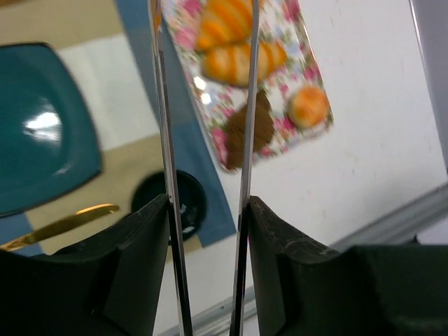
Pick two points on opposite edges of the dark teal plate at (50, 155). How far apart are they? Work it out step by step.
True size: about 18.4 cm
Opposite edges: (51, 48), (51, 199)
Size in the image = 199 - 48 = 151 px
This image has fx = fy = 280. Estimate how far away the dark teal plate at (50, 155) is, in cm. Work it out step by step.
Depth = focal length * true size / size in the image = 280 * 18.4 / 151 = 34.1 cm
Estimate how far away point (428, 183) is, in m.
0.556
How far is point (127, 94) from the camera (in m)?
0.373
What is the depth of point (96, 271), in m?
0.063
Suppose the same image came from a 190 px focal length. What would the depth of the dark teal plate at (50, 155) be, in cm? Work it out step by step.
Depth = focal length * true size / size in the image = 190 * 18.4 / 151 = 23.2 cm
